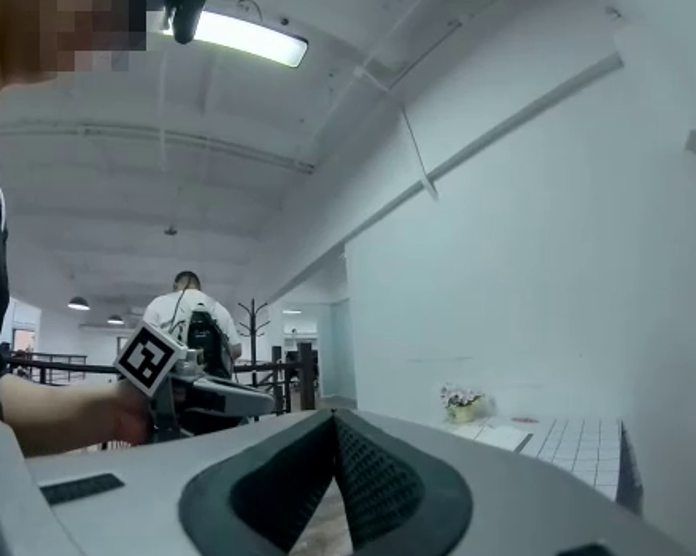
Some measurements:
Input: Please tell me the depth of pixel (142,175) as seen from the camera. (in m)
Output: About 2.61 meters from the camera.
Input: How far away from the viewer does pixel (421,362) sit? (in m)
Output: Around 1.40 meters.
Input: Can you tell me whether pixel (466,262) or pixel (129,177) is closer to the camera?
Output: Pixel (466,262), it seems.
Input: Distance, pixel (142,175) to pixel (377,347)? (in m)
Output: 3.83 meters
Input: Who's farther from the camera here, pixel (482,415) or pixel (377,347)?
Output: Pixel (377,347) is further away.
